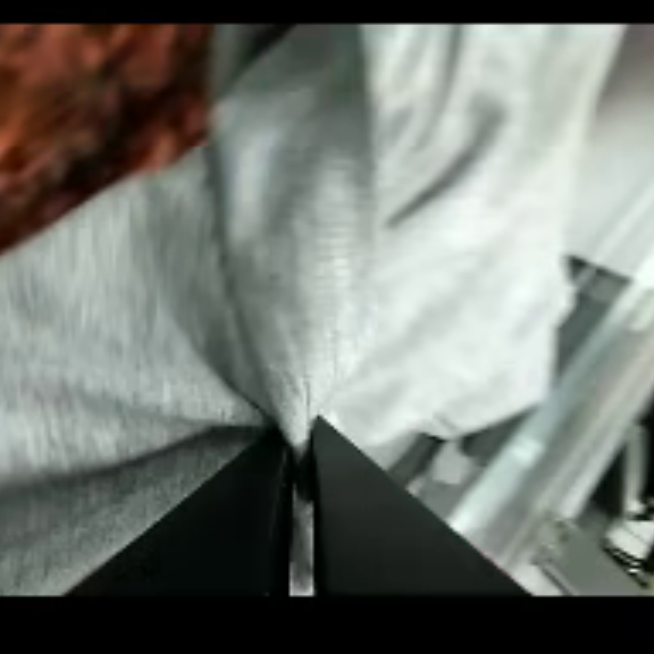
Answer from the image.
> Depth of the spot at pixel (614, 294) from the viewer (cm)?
Roughly 51.0 cm
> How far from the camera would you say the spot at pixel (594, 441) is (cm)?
Roughly 55.7 cm
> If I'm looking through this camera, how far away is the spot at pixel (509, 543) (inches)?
Roughly 20.3 in
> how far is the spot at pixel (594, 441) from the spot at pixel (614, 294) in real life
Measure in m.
Roughly 0.108 m
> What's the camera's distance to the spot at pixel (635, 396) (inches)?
Roughly 22.6 in
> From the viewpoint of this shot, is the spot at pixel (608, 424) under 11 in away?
Nope
